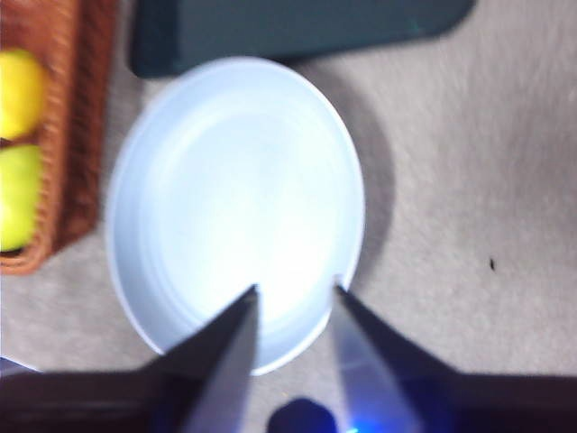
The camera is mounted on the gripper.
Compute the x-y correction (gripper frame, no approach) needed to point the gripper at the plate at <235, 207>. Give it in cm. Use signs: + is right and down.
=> [-4.2, 2.4]
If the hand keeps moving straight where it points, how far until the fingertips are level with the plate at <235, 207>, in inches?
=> 6.3
